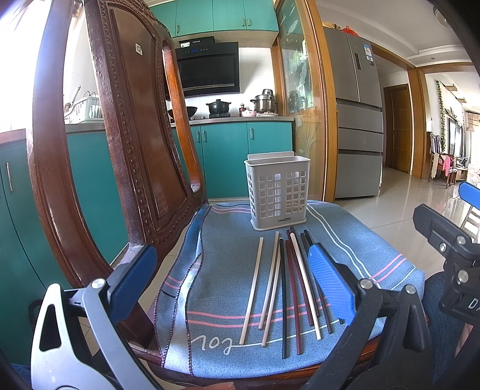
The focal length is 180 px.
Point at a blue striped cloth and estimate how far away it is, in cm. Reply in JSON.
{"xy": [228, 270], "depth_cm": 28.9}
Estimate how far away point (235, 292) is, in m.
0.241
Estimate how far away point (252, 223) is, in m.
0.440
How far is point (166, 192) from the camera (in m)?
0.291
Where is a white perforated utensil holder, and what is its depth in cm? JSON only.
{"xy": [277, 192], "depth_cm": 39.2}
